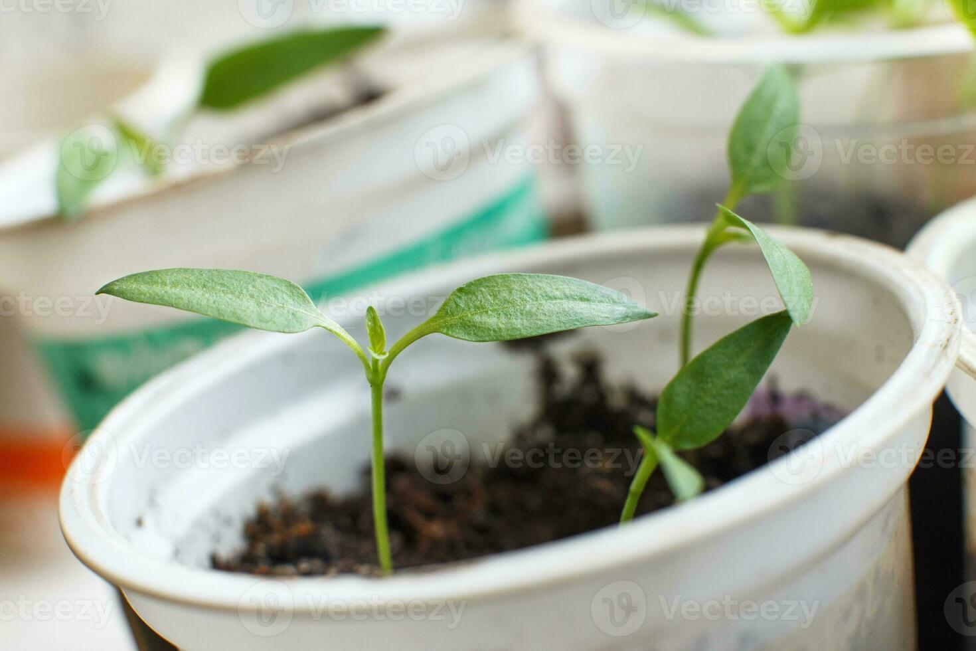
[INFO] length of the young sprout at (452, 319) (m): 0.056
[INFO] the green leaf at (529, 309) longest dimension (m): 0.024
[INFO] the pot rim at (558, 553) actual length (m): 0.086
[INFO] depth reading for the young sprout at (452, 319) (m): 0.144
